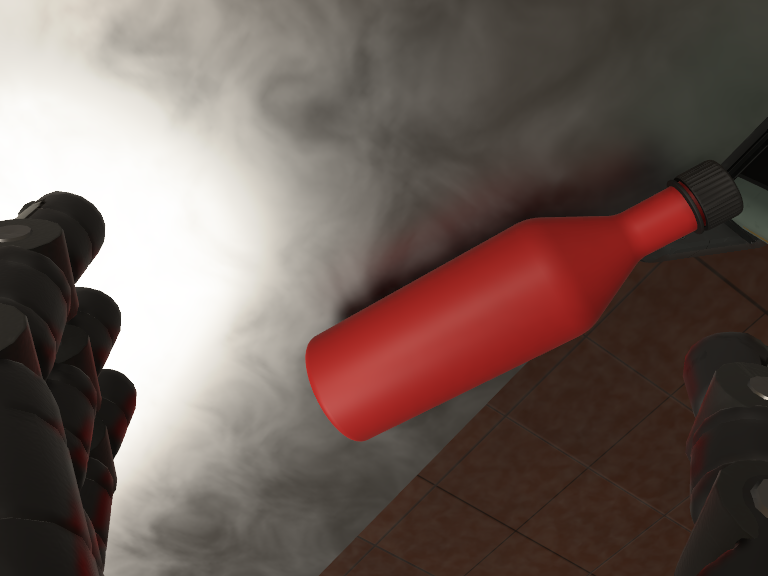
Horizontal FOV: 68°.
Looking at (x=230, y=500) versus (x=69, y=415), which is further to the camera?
(x=230, y=500)

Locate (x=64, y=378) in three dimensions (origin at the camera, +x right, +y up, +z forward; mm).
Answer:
(-58, -16, 103)

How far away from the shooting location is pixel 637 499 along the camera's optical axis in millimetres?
1622

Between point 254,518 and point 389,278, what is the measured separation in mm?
231

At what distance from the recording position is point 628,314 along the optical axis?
4.495 feet

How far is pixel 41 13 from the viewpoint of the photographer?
11.57 inches

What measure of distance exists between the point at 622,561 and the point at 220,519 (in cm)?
167.2

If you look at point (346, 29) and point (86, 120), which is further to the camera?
point (86, 120)

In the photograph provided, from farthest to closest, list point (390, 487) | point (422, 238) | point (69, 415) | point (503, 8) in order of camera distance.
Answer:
1. point (390, 487)
2. point (422, 238)
3. point (503, 8)
4. point (69, 415)

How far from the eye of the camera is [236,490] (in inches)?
17.01

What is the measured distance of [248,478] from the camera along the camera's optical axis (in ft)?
1.400

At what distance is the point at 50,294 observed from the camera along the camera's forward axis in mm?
90

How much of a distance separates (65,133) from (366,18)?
0.179m

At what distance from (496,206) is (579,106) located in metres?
0.069

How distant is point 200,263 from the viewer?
0.352 m

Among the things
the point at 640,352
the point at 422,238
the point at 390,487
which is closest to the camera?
the point at 422,238

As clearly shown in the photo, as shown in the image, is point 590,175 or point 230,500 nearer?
point 590,175

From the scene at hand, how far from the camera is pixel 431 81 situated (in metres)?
0.304

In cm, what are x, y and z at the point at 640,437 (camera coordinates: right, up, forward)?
(68.7, -40.0, 152.7)

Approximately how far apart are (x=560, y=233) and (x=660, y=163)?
0.084m

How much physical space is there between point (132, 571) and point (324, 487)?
190 mm

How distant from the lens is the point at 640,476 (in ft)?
5.201

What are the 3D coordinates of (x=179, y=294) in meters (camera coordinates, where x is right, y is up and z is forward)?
(-0.130, -0.004, 0.362)
